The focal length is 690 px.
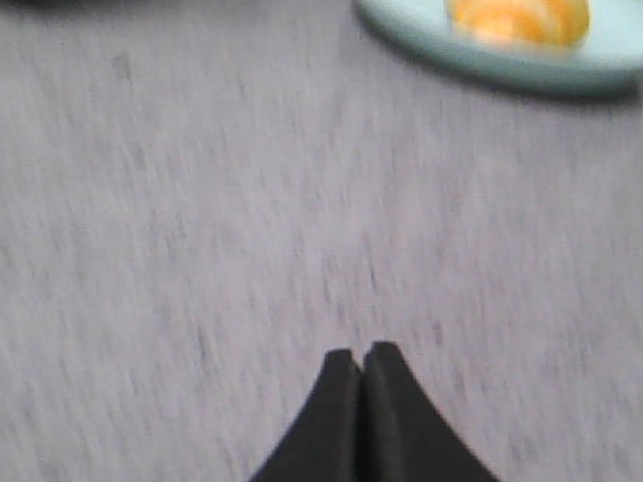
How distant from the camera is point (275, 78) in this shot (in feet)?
1.108

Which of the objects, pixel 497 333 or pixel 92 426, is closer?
pixel 92 426

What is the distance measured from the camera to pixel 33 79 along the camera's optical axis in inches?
11.68

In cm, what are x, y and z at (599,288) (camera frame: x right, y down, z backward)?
(9.8, 1.7, -23.9)

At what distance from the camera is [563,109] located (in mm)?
356

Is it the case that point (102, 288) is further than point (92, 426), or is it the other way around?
point (102, 288)

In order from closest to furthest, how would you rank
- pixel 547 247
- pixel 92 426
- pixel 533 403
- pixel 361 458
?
pixel 361 458, pixel 92 426, pixel 533 403, pixel 547 247

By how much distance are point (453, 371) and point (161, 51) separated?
0.735 feet

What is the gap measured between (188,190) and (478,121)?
153 millimetres

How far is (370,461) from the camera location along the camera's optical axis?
0.302 ft

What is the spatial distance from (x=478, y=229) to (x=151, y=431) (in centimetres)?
14.1

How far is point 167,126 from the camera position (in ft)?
0.936

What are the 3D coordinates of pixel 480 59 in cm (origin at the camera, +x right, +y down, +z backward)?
(8.0, -9.1, -34.1)

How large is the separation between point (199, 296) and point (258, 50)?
0.191 meters

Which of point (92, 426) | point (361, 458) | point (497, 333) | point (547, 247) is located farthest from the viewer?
point (547, 247)

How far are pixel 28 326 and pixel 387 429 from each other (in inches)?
5.33

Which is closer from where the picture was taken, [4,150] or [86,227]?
[86,227]

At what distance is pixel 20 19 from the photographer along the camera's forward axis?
0.338m

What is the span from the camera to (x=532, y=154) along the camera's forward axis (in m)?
0.312

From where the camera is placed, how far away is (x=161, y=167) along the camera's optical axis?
261 millimetres

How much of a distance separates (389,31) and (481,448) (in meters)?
0.258

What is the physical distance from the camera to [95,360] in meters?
0.186

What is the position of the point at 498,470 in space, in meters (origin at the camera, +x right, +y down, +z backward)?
(0.045, 0.057, -0.174)
